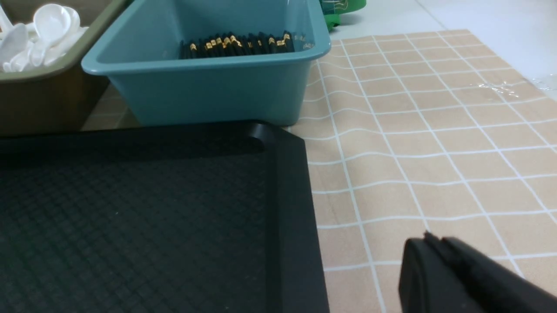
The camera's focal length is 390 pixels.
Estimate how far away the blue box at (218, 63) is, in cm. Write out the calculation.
Actual size ≈ 20.5 cm
Edge pixels: (82, 63), (310, 63)
Size in pixels = 310 − 82 = 228 px
Distance from the camera = focal length × actual size / size in pixels = 390 × 20.5 / 228 = 35.1 cm
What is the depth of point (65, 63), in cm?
36.2
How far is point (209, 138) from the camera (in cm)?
39.4
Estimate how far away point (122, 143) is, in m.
0.398
